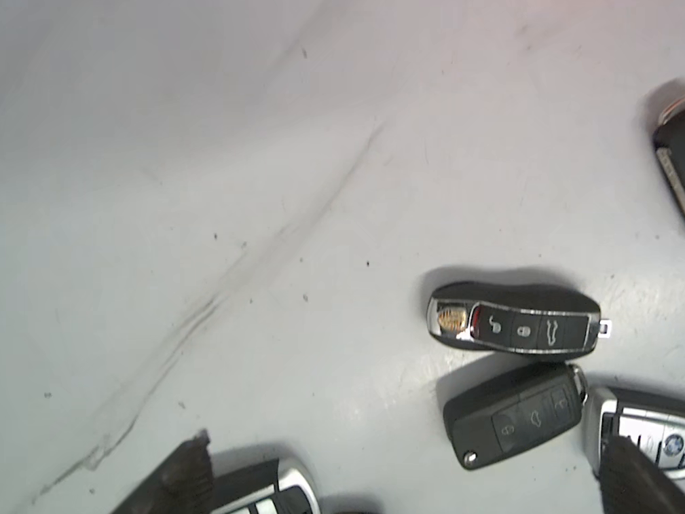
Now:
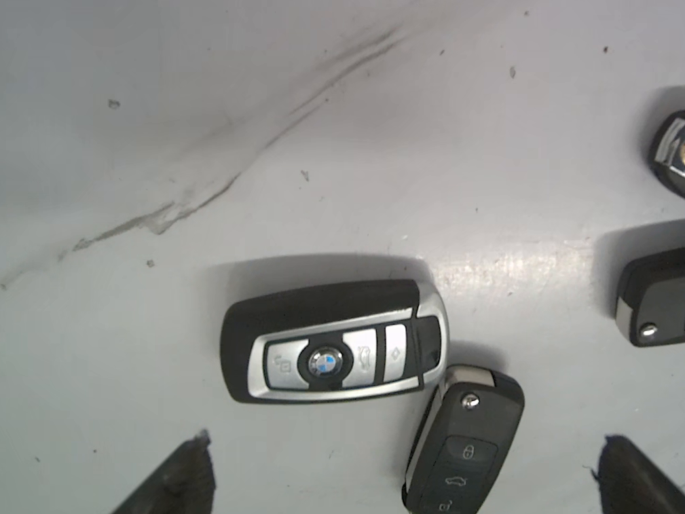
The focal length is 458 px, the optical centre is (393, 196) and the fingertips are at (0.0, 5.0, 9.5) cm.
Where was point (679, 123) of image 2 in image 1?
[434, 302]
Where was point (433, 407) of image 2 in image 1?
out of view
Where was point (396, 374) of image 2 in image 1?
out of view
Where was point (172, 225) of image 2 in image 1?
[100, 461]
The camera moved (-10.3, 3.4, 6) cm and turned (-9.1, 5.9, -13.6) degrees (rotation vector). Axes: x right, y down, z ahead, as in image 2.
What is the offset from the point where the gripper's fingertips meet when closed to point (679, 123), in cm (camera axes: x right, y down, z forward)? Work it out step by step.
In image 1: (434, 302)
Lens distortion: small
Corrected for the turn = (434, 302) rotated by (9.1, -5.9, 13.6) degrees = (370, 229)
Shift in x = 370 - 679 = -309 px
Pixels from centre = 370 - 393 = -23 px
Depth = (focal length × move right - pixels from centre × move ahead) / shift = (458 × (-10.3) - (-23) × 6) / (-309) = (-4717.4 - (-138)) / (-309) = -4579.4 / (-309) = 14.8 cm
Right of the camera ≈ 9.3 cm
Down from the camera ≈ -2.2 cm
From the fingertips = (right, down, depth) - fingertips = (9.3, -2.2, 14.8) - (0.0, 5.0, 9.5) = (9.3, -7.2, 5.3) cm
If I closed now, would that point be between the fingertips? no
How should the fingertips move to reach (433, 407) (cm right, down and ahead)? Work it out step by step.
In image 1: out of view, so can't triangulate
Depth by eye ≈ 17.3 cm
Right of the camera ≈ 1.5 cm
Down from the camera ≈ 7.4 cm
From the fingertips = (right, down, depth) - fingertips = (1.5, 7.4, 17.3) - (0.0, 5.0, 9.5) = (1.5, 2.4, 7.8) cm
If I closed now, would that point be between the fingertips? no
